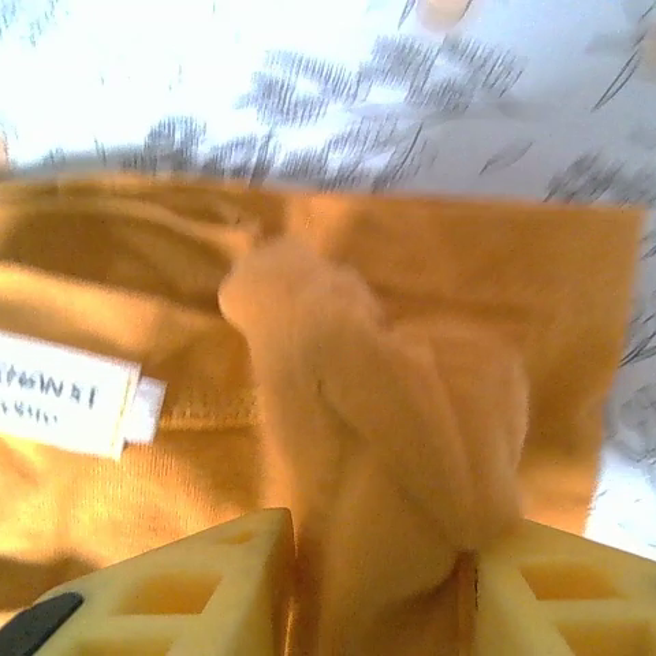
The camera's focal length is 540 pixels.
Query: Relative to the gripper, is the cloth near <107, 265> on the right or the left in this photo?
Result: left
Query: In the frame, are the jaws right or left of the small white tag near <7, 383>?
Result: right
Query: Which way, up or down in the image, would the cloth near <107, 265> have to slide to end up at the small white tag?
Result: down
